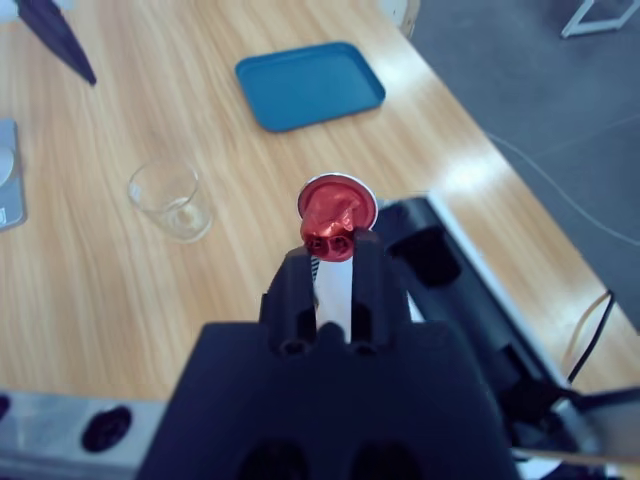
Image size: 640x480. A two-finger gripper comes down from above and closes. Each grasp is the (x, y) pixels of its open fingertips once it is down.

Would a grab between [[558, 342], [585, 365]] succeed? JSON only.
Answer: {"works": false, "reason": "slips"}

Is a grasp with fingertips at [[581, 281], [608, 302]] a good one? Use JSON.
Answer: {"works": false, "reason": "finger_hits_object"}

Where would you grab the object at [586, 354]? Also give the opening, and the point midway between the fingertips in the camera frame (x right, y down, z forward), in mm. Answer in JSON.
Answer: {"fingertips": [[580, 314], [607, 338]], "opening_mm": 47, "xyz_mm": [368, 101, 405]}

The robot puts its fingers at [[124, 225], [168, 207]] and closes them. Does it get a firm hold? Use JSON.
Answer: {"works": true}

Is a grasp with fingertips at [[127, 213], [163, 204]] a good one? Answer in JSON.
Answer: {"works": true}

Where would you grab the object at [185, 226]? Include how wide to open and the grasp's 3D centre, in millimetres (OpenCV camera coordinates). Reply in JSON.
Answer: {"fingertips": [[137, 222], [211, 199]], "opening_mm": 85, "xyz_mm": [-183, -52, 355]}

